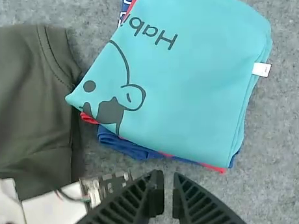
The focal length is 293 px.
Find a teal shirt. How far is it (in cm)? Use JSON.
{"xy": [186, 80], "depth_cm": 25.4}
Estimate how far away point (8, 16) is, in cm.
28.5
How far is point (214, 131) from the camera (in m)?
0.243
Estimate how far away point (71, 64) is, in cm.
29.3
